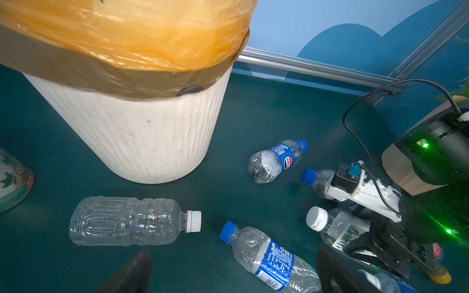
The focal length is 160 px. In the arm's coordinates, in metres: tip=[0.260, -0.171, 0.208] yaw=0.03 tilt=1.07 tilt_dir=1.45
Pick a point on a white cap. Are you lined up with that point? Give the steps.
White cap: pixel (316, 217)
Spot straight below the gripper: (198, 265)
Error right in the image ≈ 0.203 m
Error up in the image ≈ 0.068 m
Image right, in the arm's axes = (cos(yaw), sin(yaw)) = (cos(0.03), sin(0.03)) = (1.000, 0.030)
Image up, in the arm's axes = (-sin(yaw), cos(yaw)) = (-0.030, 1.000)
Move = error right · image right + error up · image up = 0.203 · (1.000, 0.030) + 0.068 · (-0.030, 1.000) = (0.201, 0.074) m
Target = tip + move = (0.260, -0.171) + (0.201, 0.074) = (0.461, -0.097) m
Length of the move = √(0.201² + 0.074²) = 0.214 m
Lined up (within 0.02 m)? 0.214 ≥ 0.02, so no
